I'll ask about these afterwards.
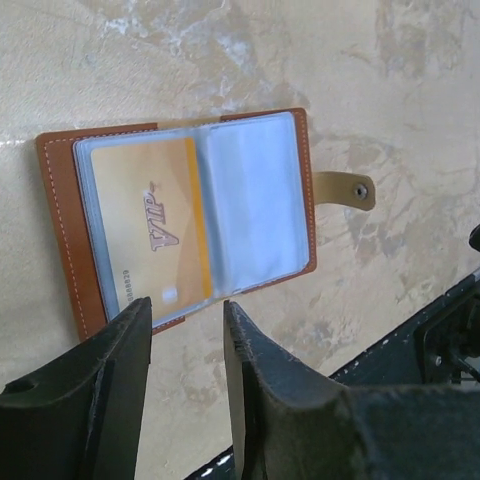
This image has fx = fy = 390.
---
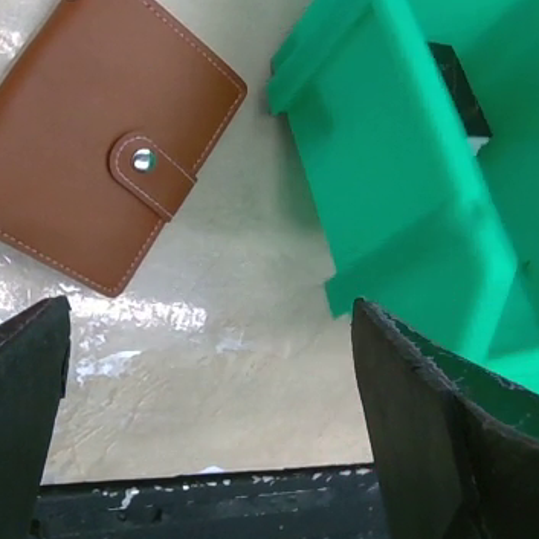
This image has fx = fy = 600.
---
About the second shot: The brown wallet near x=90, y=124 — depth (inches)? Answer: 8.5 inches.
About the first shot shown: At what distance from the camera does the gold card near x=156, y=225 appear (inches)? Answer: 7.4 inches.
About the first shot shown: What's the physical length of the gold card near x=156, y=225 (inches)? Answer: 3.3 inches.
